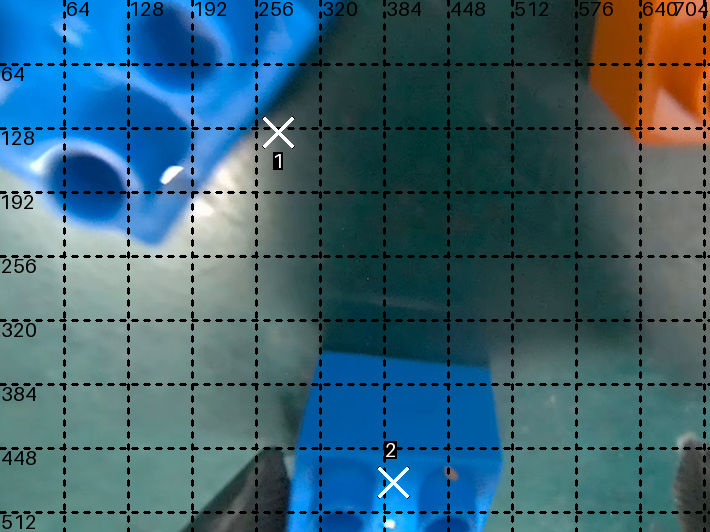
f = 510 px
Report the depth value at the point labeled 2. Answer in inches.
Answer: 3.4
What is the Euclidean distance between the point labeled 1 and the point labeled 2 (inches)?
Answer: 2.1
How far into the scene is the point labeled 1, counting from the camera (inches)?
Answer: 3.0
